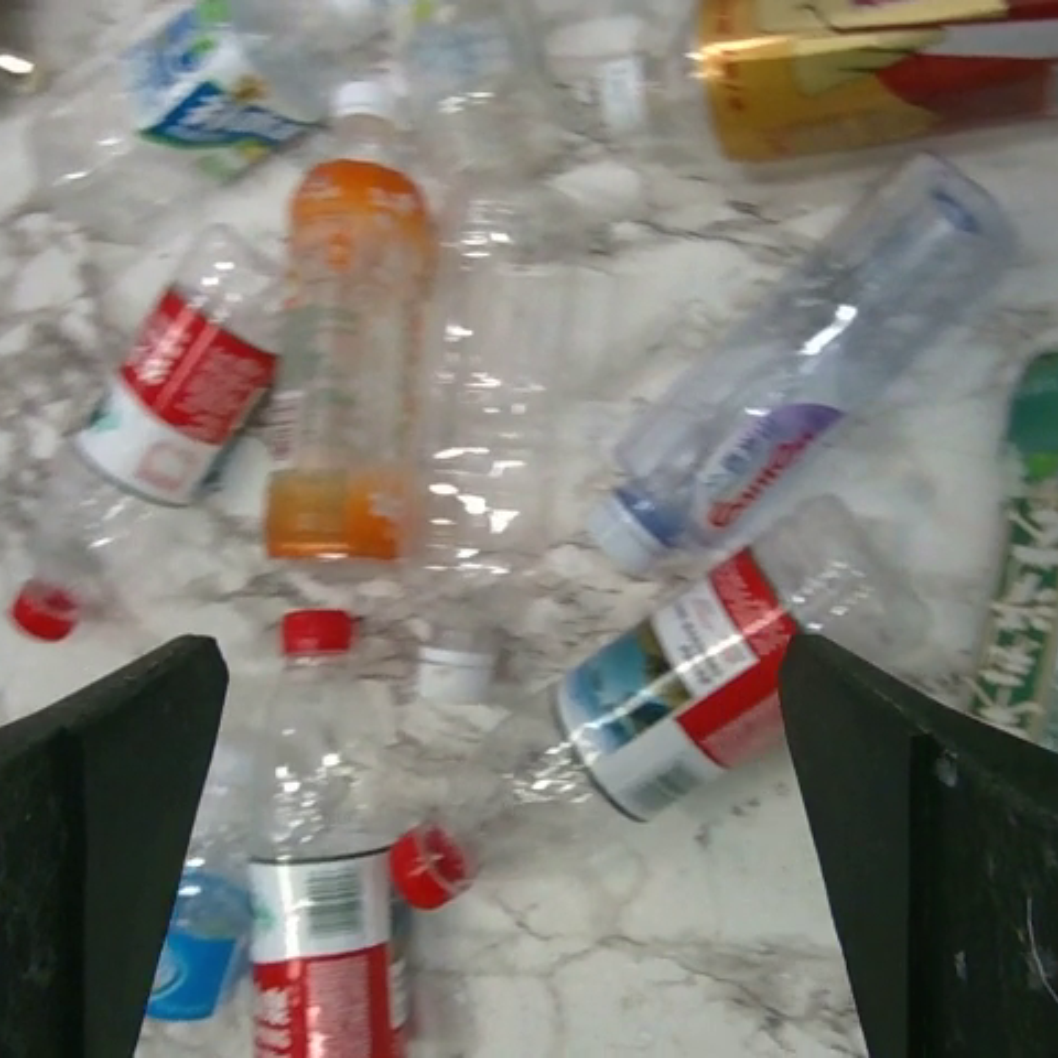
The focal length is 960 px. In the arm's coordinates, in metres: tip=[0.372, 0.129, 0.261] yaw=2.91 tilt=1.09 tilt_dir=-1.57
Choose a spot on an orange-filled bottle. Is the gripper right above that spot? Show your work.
Orange-filled bottle: pixel (340, 494)
Going straight down, the gripper lands at: (738, 673)
Gap right in the picture ≈ -0.163 m
Gap up in the picture ≈ 0.076 m
Picture right, in the arm's axes = (cos(yaw), sin(yaw)) = (cos(2.91), sin(2.91)) = (-0.973, 0.230)
Picture up, in the arm's axes = (-sin(yaw), cos(yaw)) = (-0.230, -0.973)
Move = gap right × picture right + gap up × picture up = -0.163 × (-0.973, 0.230) + 0.076 × (-0.230, -0.973) = (0.141, -0.111) m
New position = tip + move = (0.372, 0.129) + (0.141, -0.111) = (0.513, 0.018) m
Distance to move = √(0.141² + (-0.111)²) = 0.179 m
Lined up (within 0.02 m)? 0.179 ≥ 0.02, so no
